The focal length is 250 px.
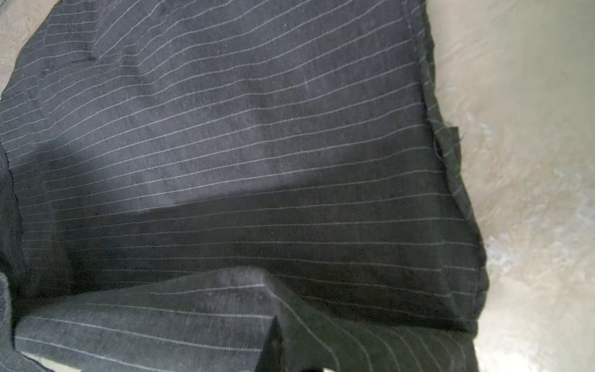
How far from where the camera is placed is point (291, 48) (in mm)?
172

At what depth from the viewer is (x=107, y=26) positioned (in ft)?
0.782

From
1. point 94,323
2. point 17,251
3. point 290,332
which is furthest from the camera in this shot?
point 17,251

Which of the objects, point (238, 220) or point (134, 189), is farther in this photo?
point (134, 189)

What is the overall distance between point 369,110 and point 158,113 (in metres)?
0.171

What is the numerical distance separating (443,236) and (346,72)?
106 mm

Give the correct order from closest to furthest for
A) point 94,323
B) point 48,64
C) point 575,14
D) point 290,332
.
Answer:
1. point 290,332
2. point 575,14
3. point 94,323
4. point 48,64

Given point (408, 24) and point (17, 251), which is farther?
point (17, 251)

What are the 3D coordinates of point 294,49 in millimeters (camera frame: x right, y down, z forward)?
(-2, -86, 171)

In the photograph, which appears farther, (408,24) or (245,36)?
(245,36)

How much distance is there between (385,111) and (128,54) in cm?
23.2

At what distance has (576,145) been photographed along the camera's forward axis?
4.91 inches

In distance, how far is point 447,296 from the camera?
138 mm

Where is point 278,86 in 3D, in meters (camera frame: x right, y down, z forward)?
(-0.014, -0.065, 0.177)

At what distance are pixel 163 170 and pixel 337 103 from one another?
0.160 meters

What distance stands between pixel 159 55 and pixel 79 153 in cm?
15.0

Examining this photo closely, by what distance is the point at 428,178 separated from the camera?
0.142m

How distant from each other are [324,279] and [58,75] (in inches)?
13.11

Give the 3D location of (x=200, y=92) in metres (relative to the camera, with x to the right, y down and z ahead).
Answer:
(-0.076, -0.068, 0.195)

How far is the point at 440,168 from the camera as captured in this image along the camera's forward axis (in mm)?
141

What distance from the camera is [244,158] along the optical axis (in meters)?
0.187

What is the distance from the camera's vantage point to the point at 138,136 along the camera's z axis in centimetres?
22.4

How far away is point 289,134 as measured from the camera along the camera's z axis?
17.3cm
